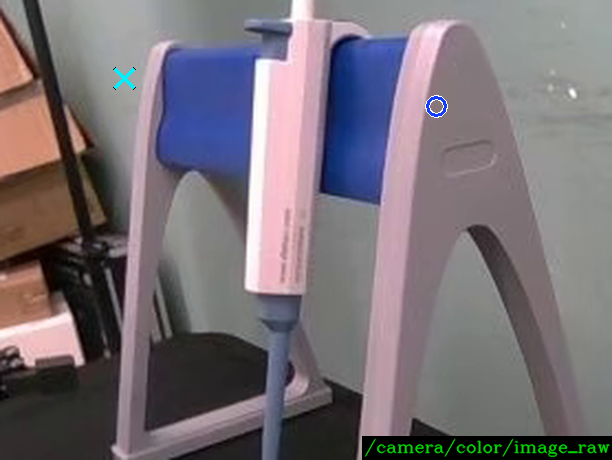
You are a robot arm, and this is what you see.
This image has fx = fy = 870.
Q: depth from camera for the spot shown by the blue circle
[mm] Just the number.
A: 336
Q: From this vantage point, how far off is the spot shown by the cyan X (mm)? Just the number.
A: 1640
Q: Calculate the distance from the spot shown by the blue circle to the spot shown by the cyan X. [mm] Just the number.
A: 1372
